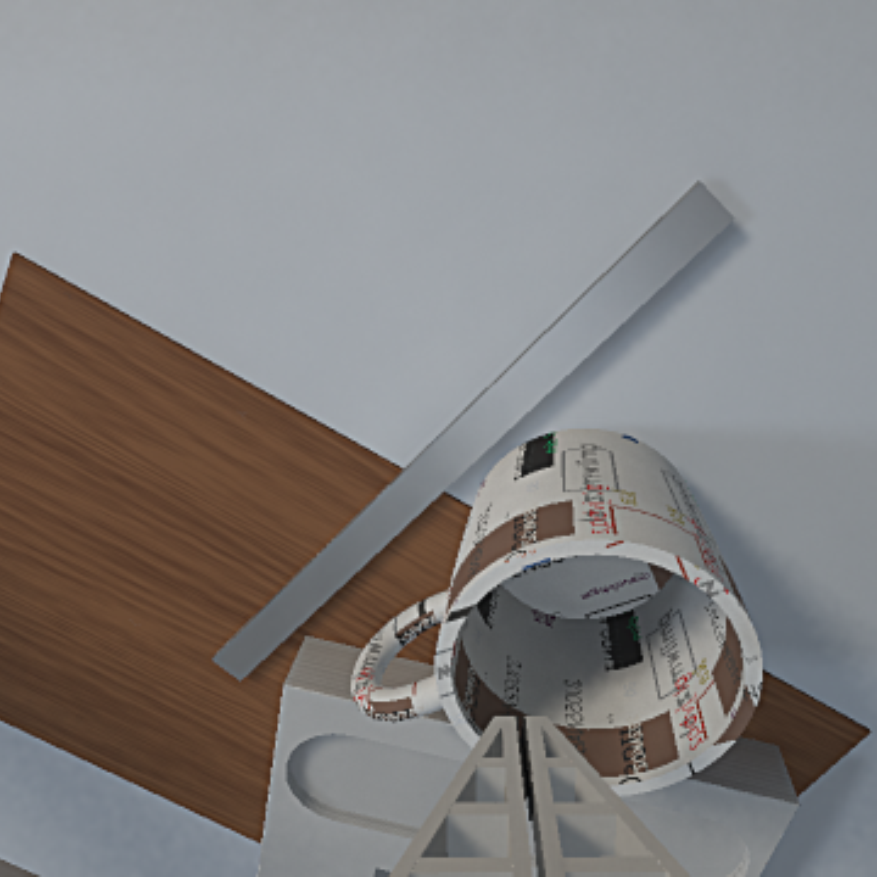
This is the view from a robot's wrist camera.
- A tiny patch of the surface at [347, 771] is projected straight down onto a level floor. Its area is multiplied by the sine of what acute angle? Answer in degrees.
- 90°
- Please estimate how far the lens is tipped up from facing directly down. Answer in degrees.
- 25°
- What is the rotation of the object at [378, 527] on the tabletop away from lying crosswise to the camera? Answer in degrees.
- 48°
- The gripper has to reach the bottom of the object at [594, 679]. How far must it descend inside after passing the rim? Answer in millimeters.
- 74 mm
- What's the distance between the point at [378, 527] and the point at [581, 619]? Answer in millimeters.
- 84 mm
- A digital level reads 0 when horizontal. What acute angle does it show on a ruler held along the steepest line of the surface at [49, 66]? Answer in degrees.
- 0°
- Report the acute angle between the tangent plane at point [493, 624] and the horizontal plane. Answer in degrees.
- 87°
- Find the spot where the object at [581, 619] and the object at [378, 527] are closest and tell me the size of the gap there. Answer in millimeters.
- 7 mm
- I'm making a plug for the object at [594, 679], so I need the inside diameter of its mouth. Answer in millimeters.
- 78 mm
